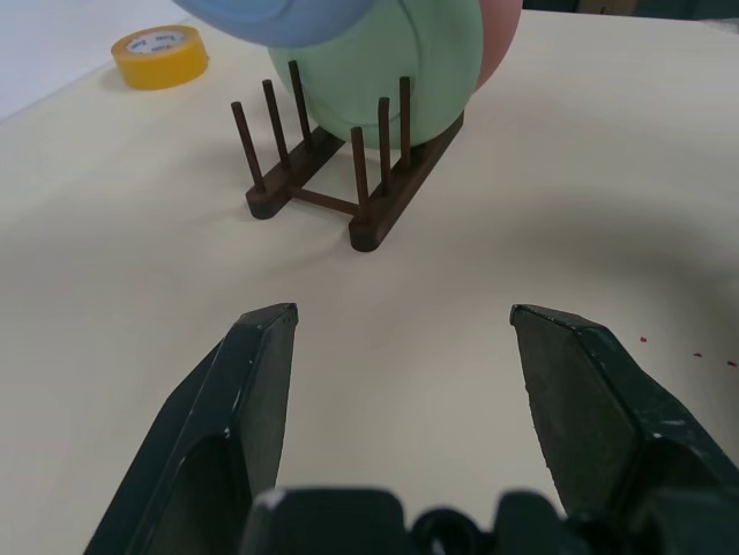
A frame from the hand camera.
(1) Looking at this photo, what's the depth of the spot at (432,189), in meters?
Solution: 0.382 meters
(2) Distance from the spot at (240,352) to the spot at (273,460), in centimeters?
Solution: 2.1 centimeters
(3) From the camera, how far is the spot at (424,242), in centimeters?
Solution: 34.0 centimeters
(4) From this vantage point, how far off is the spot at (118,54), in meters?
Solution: 0.530 meters
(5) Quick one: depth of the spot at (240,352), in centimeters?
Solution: 7.3 centimeters
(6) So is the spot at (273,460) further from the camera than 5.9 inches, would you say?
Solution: nope
